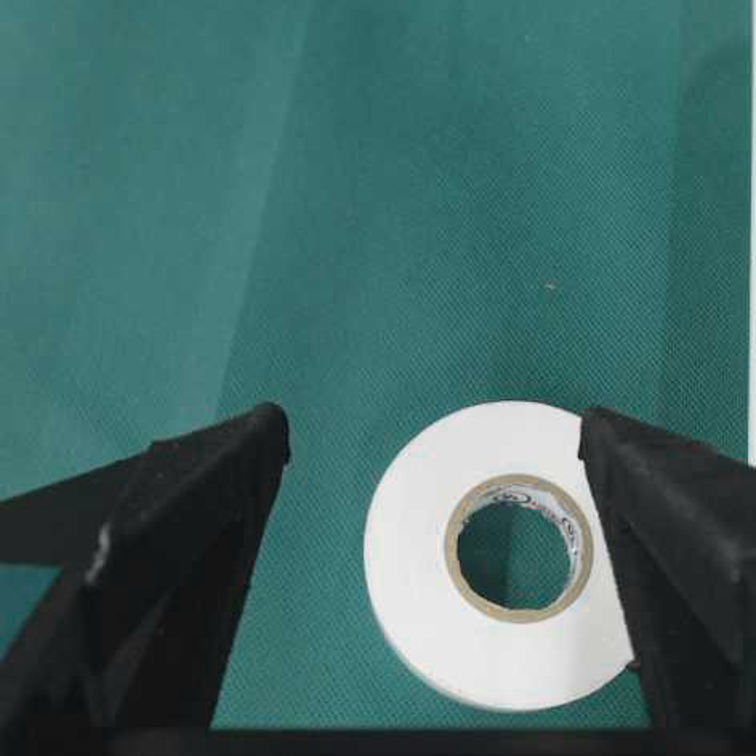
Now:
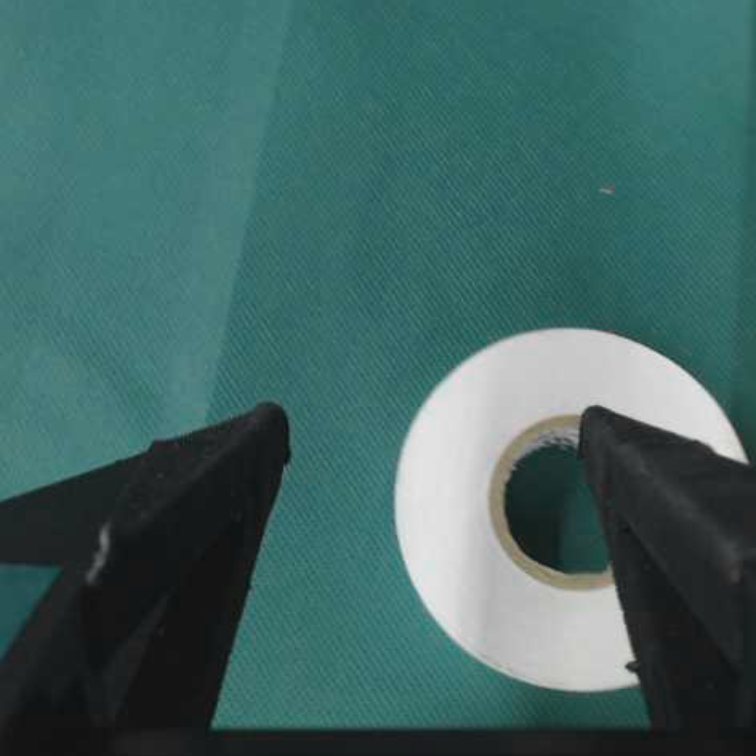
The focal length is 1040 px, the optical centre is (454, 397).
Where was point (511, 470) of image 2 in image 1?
[464, 522]
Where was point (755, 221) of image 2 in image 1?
[677, 315]
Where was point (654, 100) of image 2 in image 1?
[592, 211]
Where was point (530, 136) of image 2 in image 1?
[486, 239]
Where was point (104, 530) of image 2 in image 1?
on the gripper
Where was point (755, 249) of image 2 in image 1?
[676, 337]
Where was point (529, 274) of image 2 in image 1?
[483, 355]
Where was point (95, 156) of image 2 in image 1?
[109, 247]
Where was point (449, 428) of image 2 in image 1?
[411, 483]
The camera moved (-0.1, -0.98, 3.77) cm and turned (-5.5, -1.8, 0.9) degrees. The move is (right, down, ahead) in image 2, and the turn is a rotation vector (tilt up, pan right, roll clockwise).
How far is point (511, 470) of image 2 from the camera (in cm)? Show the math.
Same point in image 1: (464, 522)
Lens distortion: small
Without the rotation = (464, 522) rotated by (5.5, 1.8, -0.9) degrees = (498, 421)
Disparity in y = 421 - 470 = -49 px
Pixels from centre = 421 - 397 = 24 px
Depth = (focal length * move down - pixels from centre * move ahead) / disparity = (1040 * (-0.98) - 24 * 3.77) / (-49) = (-1019.2 - 90.48) / (-49) = -1109.68 / (-49) = 22.6 cm
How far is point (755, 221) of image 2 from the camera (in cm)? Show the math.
Same point in image 1: (677, 315)
Lens distortion: small
Without the rotation = (677, 315) rotated by (5.5, 1.8, -0.9) degrees = (712, 209)
Disparity in x = 712 - 755 = -43 px
Pixels from centre = 712 - 454 = 258 px
Depth = (focal length * move right - pixels from centre * move ahead) / disparity = (1040 * (-0.1) - 258 * 3.77) / (-43) = (-104 - 972.66) / (-43) = -1076.66 / (-43) = 25.0 cm
